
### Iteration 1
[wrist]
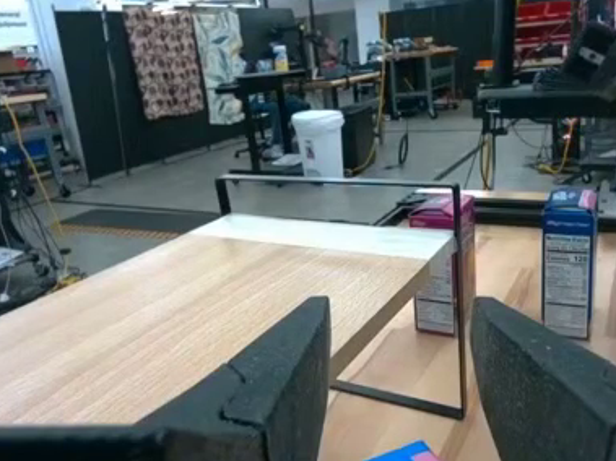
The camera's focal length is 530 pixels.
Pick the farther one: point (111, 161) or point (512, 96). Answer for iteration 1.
point (111, 161)
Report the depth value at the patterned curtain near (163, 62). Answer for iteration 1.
approx. 539 centimeters

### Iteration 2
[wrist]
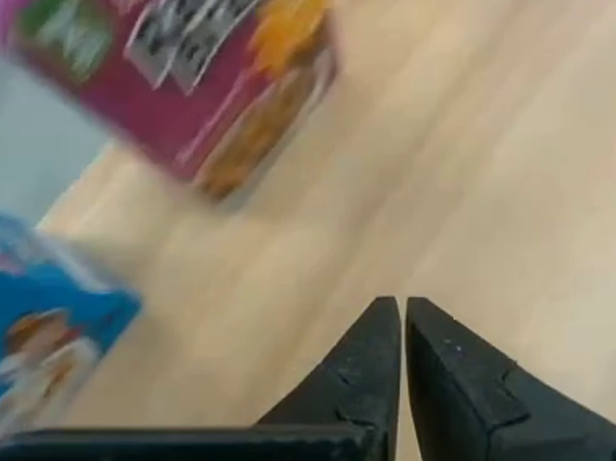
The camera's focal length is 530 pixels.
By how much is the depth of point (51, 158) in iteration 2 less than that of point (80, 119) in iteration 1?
369 centimeters

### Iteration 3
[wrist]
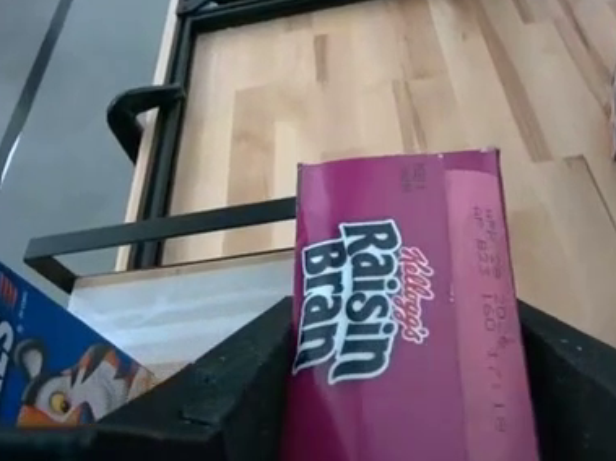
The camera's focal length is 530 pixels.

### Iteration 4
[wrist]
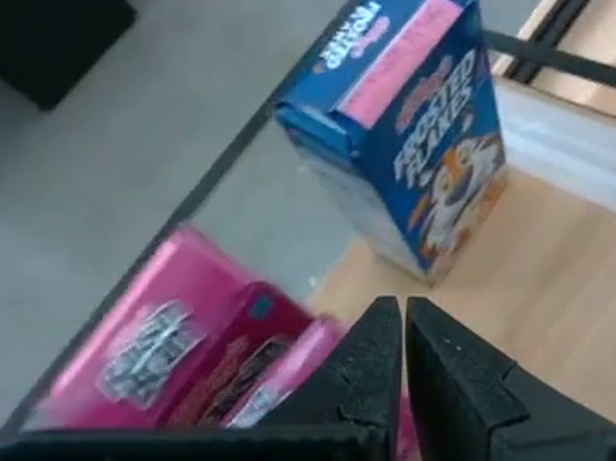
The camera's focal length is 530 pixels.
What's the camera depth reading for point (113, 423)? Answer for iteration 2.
approx. 19 centimeters

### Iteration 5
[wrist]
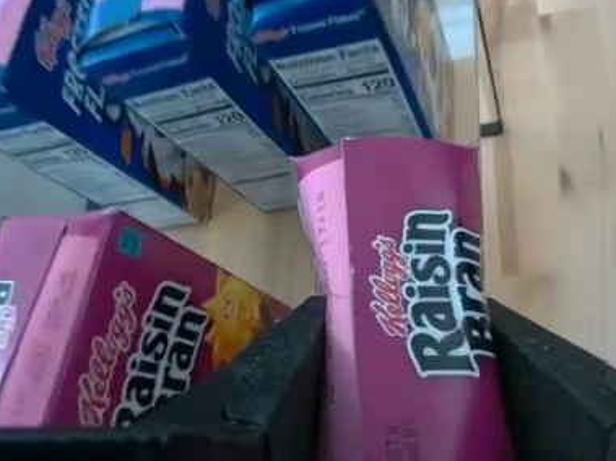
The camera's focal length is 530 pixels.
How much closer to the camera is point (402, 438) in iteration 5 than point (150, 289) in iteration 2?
13 centimeters
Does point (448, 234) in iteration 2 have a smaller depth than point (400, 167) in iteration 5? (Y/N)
N

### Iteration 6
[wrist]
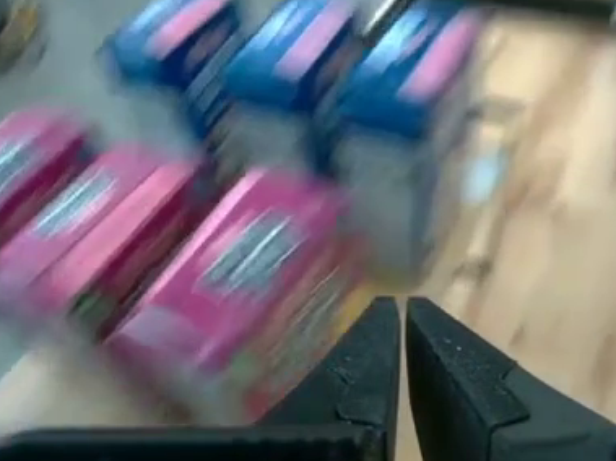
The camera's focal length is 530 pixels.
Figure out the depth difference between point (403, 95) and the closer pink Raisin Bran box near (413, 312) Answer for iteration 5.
approx. 9 centimeters
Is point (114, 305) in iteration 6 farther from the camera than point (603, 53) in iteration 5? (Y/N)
N
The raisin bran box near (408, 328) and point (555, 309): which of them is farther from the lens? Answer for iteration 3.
point (555, 309)
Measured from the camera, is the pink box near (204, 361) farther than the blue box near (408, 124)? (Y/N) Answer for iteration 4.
N
